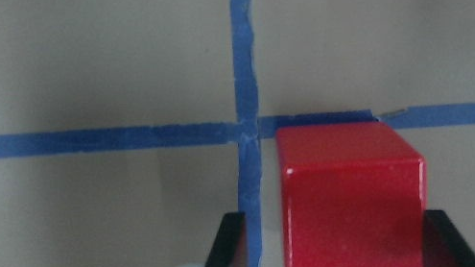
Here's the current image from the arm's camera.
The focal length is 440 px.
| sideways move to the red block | Right: 5 millimeters. |
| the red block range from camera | 148 millimeters. |
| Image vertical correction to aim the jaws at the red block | Up. |
